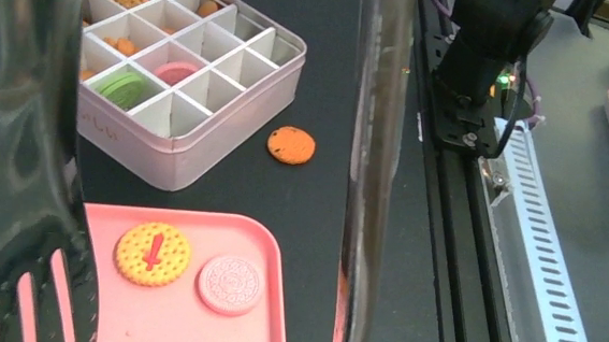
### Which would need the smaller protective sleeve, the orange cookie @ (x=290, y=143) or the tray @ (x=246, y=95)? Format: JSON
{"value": "the orange cookie"}

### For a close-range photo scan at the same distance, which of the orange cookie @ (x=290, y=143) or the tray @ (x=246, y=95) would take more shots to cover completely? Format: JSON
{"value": "the tray"}

